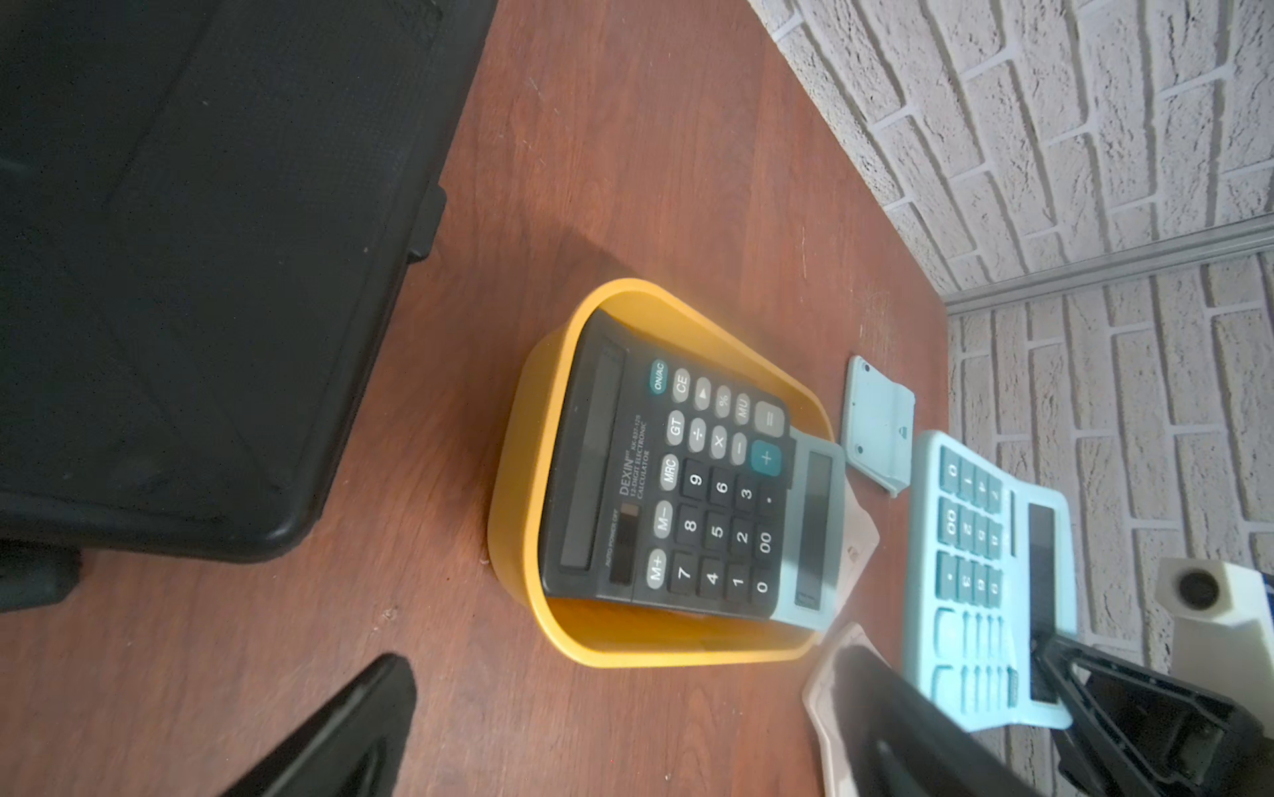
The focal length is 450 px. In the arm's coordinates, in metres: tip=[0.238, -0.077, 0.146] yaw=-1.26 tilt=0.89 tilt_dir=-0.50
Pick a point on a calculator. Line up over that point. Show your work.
Calculator: at (989, 549)
Where the gripper would land: (417, 557)
Error right in the picture ≈ 0.217 m
Error up in the picture ≈ -0.002 m
Picture right, in the arm's axes = (cos(yaw), sin(yaw)) = (cos(-1.26), sin(-1.26)) = (0.306, -0.952)
Picture up, in the arm's axes = (-sin(yaw), cos(yaw)) = (0.952, 0.306)
Move = error right × picture right + error up × picture up = 0.217 × (0.306, -0.952) + (-0.002) × (0.952, 0.306) = (0.064, -0.207) m
Target = tip + move = (0.238, -0.077) + (0.064, -0.207) = (0.302, -0.284) m
Length of the move = √(0.064² + (-0.207)²) = 0.217 m
Lined up before moving (within 0.02 m)? 0.217 ≥ 0.02, so no
